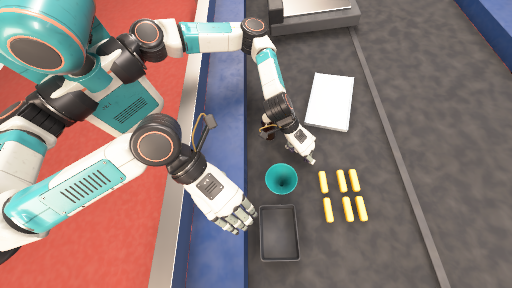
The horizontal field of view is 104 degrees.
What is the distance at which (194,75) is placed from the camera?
2.553ft

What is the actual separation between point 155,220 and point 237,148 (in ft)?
4.096

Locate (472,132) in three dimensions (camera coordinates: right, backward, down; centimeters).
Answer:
(75.1, -69.9, -4.0)

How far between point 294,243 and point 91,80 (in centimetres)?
73.4

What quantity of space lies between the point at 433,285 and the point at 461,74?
0.790 metres

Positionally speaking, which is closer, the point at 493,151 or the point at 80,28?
the point at 80,28

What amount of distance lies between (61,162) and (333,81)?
96.61 inches

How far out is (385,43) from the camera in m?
0.928

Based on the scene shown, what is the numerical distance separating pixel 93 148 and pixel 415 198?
96.02 inches

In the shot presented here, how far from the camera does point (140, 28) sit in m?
0.587

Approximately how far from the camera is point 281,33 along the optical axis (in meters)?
0.998

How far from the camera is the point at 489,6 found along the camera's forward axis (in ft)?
2.801

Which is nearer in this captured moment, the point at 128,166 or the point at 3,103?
the point at 128,166

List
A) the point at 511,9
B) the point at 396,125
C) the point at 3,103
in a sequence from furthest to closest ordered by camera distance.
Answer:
the point at 3,103 > the point at 511,9 > the point at 396,125

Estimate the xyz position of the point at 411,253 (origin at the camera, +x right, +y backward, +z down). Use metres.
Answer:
(0.440, -0.570, 0.310)

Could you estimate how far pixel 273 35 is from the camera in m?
1.007

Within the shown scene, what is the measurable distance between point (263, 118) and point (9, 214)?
0.568 metres

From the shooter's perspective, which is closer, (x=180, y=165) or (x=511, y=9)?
(x=180, y=165)

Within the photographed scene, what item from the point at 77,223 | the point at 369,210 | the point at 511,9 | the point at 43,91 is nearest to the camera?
the point at 43,91

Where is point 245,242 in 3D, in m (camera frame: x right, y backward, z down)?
(-0.031, -0.598, 0.292)

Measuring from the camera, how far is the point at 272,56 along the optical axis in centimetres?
65.0

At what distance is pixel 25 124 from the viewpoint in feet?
1.550

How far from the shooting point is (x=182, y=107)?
0.715 metres
